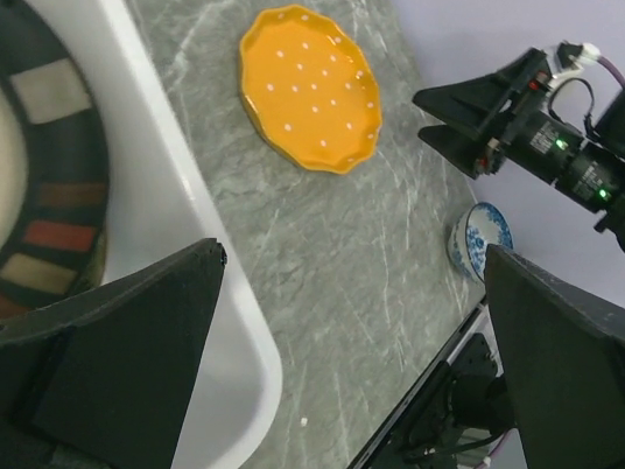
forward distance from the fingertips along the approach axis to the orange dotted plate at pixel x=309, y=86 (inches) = 14
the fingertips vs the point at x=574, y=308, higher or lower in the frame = higher
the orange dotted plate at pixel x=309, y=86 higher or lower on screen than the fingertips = higher
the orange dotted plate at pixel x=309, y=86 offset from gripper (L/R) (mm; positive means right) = -70
